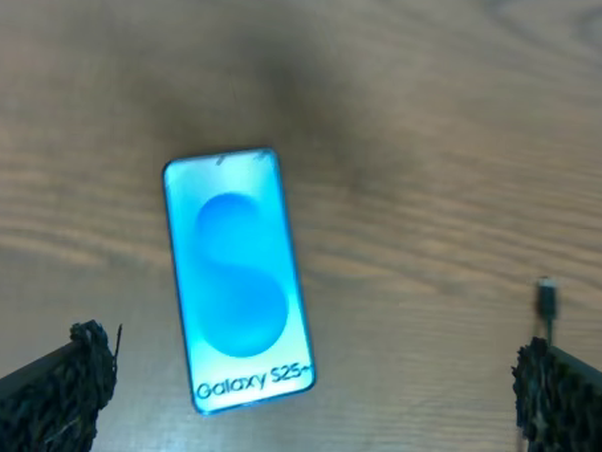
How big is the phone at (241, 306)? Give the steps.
Actual size ~ 15.6 cm
Endpoints: (218, 154), (256, 402)
Apparent size = sqrt((256 - 218)**2 + (402 - 154)**2) = 251 px
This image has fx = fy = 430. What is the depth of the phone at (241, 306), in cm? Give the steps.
Depth = focal length * actual size / apparent size = 430 * 15.6 / 251 = 26.7 cm
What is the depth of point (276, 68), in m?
0.31
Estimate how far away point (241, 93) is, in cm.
30.4
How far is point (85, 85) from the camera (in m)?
0.28
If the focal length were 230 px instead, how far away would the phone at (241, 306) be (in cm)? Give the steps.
Depth = focal length * actual size / apparent size = 230 * 15.6 / 251 = 14.3 cm
